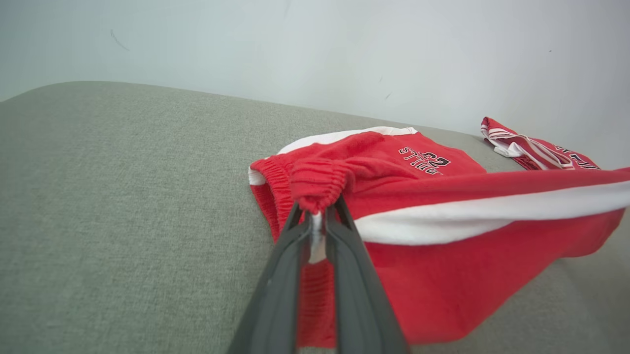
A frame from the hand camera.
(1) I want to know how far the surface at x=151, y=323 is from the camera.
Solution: 119 millimetres.
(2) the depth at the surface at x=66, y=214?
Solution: 150 millimetres.
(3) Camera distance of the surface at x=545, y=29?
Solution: 501 millimetres.
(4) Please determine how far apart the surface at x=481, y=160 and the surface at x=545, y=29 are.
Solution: 431 millimetres.
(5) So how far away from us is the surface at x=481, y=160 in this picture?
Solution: 353 millimetres.
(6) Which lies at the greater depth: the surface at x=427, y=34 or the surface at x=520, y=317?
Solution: The surface at x=427, y=34.
